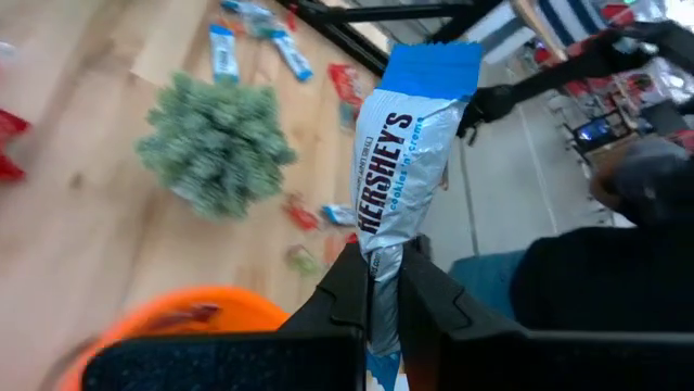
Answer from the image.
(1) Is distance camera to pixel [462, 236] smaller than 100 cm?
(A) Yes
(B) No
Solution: (B) No
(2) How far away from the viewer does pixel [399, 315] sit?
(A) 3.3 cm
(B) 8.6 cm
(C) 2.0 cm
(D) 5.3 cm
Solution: (B) 8.6 cm
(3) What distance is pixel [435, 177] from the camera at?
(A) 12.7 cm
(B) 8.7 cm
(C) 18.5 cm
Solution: (B) 8.7 cm
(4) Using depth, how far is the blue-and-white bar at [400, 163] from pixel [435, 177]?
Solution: 1.0 cm
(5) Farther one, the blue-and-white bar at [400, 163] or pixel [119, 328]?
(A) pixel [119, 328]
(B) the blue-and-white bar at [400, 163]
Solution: (A) pixel [119, 328]
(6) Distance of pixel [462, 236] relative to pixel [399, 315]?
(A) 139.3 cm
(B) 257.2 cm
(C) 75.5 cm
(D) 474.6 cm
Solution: (B) 257.2 cm
